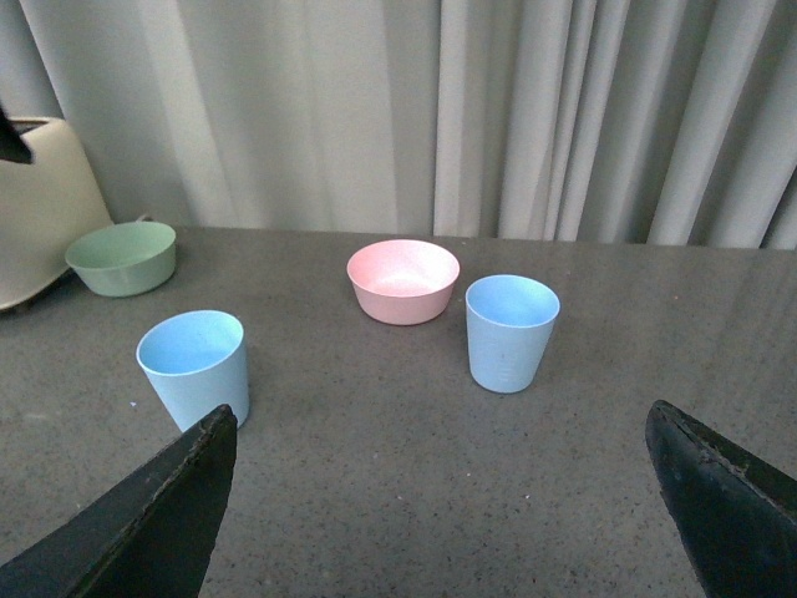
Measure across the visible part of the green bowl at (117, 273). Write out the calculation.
Real size: about 12.2 cm
Edges: (66, 259), (174, 259)
Size in the image = 174 - 66 = 108 px
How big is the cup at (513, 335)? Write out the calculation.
Real size: about 10.3 cm
Edges: (513, 275), (513, 391)
Size in the image = 391 - 275 = 116 px
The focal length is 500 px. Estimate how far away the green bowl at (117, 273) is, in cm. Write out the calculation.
Depth = focal length * real size / size in the image = 500 * 12.2 / 108 = 56.5 cm
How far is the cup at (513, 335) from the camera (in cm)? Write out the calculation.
Depth = focal length * real size / size in the image = 500 * 10.3 / 116 = 44.4 cm
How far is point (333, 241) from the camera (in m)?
0.693
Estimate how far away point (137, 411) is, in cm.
42.3
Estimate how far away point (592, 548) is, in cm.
32.0
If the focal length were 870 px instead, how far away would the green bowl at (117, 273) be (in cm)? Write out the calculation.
Depth = focal length * real size / size in the image = 870 * 12.2 / 108 = 98.3 cm
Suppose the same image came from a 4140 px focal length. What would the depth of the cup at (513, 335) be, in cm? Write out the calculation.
Depth = focal length * real size / size in the image = 4140 * 10.3 / 116 = 367.6 cm
